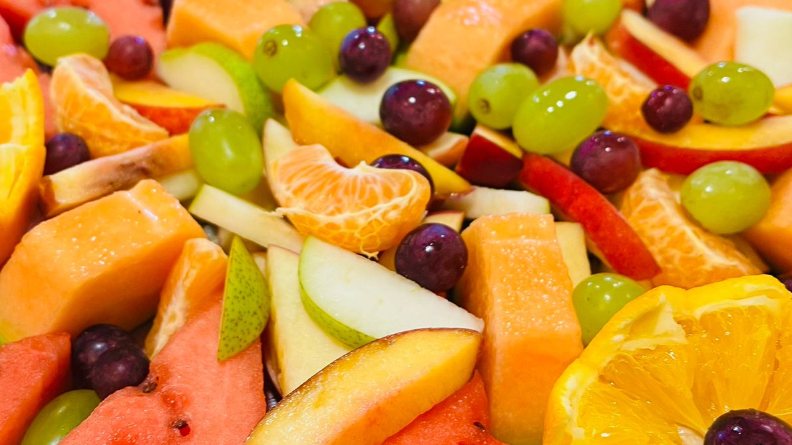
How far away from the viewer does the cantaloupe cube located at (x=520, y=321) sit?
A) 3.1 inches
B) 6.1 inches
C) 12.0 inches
C
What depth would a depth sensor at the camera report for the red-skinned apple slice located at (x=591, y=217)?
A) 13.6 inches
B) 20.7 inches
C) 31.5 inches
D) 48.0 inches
A
